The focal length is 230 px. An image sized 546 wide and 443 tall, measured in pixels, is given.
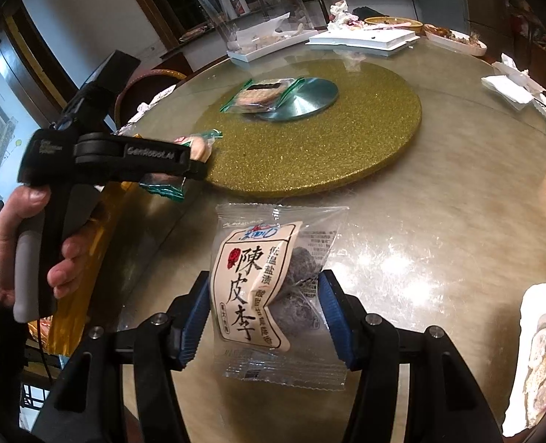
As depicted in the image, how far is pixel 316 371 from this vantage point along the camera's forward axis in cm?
12.5

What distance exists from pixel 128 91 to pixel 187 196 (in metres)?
1.637

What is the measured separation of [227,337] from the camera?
0.093 metres

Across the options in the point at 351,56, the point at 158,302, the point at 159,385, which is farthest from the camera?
the point at 351,56

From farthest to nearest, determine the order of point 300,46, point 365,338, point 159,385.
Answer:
point 300,46
point 365,338
point 159,385

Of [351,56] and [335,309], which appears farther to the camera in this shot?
[351,56]

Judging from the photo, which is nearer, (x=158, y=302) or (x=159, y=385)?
(x=159, y=385)

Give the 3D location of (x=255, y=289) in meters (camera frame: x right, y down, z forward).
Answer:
(-0.008, 0.030, 0.096)

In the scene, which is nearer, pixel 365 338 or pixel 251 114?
pixel 365 338

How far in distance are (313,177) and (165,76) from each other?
1599 mm

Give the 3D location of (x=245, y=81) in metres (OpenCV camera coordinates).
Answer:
(-0.056, -0.297, 0.410)

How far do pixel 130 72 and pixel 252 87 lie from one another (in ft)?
0.662

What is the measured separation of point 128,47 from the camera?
3.166 feet

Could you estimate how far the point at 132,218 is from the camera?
0.283m

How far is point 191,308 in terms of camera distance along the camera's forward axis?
8.1 cm

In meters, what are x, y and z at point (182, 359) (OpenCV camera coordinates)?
(-0.029, 0.046, 0.060)

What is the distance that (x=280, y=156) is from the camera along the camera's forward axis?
0.727 ft

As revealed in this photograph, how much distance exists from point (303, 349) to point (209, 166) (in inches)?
8.42

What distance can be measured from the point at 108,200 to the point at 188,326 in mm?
231

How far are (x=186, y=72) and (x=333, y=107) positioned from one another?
1.497 meters

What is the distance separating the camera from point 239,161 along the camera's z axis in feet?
0.781

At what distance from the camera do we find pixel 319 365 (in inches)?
4.97

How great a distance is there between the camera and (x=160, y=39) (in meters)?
0.998
